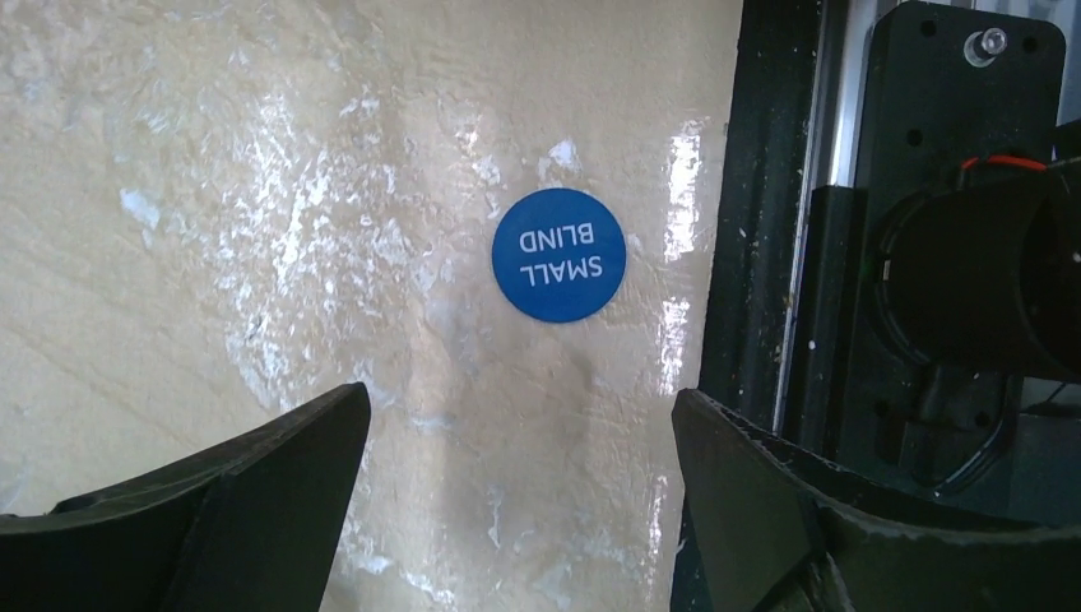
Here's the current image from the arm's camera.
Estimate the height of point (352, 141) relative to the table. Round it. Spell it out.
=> zero centimetres
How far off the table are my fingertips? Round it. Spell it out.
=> five centimetres
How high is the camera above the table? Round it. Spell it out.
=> twenty centimetres
